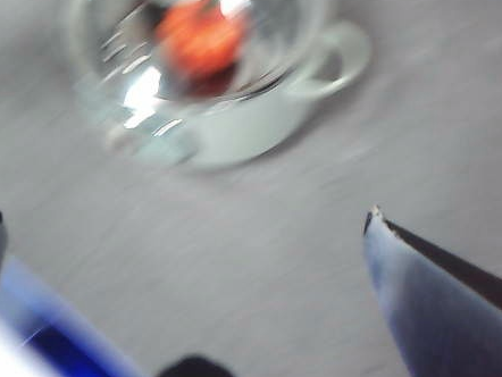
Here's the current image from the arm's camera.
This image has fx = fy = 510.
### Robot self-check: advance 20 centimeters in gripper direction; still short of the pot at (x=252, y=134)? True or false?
True.

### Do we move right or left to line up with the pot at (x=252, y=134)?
Right.

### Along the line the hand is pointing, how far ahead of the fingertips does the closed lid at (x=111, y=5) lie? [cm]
Approximately 43 centimeters.

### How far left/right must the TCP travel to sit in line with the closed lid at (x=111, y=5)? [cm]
8 centimeters to the left.

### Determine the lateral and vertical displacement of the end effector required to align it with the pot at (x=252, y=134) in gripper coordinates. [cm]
6 centimeters to the right, then 10 centimeters down.

